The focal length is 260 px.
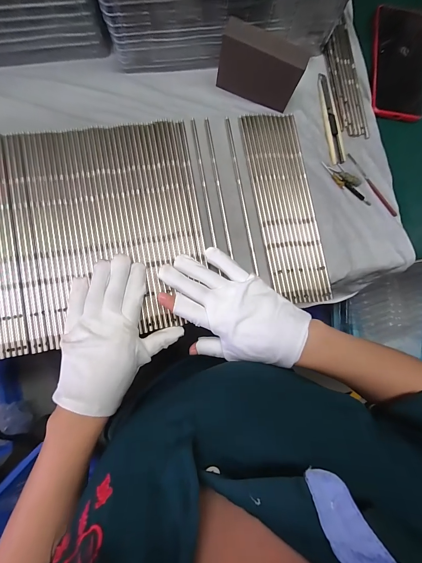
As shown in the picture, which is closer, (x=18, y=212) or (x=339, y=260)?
(x=18, y=212)

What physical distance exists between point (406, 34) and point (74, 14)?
0.52 meters

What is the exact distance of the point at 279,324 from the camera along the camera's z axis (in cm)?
27.6

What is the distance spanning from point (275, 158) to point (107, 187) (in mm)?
219

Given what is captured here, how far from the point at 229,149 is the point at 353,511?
36.1cm

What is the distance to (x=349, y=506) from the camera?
0.14m

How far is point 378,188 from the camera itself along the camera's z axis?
1.208 ft

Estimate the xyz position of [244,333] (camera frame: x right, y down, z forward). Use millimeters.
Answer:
(36, 55, 280)

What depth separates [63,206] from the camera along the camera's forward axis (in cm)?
31.3

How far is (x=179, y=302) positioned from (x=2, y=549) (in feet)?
0.93

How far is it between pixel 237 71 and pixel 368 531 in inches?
16.92

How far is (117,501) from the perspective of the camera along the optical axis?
20.0 cm

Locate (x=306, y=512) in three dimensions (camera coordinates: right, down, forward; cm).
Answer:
(5.4, 13.0, 14.9)

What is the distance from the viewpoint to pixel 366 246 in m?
0.35

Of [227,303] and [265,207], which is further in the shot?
[265,207]

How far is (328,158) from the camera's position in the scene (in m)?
0.36

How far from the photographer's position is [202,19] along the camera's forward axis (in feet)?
0.95

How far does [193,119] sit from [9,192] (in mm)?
238

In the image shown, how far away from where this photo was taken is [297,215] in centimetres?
34.8

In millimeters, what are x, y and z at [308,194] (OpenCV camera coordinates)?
(129, -115, 349)

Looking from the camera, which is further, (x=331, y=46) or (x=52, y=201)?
(x=331, y=46)
